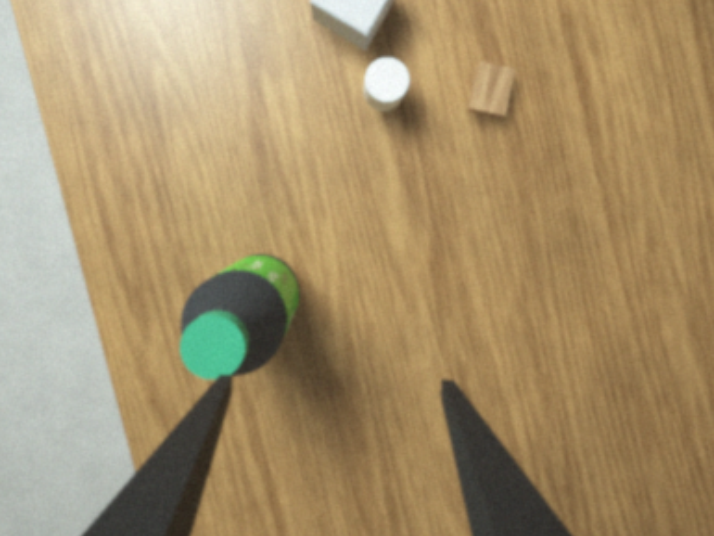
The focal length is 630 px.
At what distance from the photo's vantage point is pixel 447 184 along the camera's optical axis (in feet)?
1.532

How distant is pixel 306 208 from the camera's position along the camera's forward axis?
467 millimetres

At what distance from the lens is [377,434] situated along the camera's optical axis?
487mm

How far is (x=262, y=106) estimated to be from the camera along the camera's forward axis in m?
0.458

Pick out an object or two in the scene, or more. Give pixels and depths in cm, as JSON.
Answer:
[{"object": "bottle", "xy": [245, 305], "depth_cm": 32.7}, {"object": "block", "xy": [490, 89], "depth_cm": 44.5}, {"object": "cylinder", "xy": [386, 84], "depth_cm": 41.3}]

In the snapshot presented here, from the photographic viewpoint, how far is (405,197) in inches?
18.40

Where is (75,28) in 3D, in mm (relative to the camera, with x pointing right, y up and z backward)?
(-206, 175, -449)

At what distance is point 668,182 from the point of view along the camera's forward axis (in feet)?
1.543

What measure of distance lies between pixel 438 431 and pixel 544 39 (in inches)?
11.98

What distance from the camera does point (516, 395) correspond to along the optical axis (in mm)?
486

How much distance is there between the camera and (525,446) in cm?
49.0

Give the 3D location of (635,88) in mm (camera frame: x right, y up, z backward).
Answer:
(209, 135, -462)
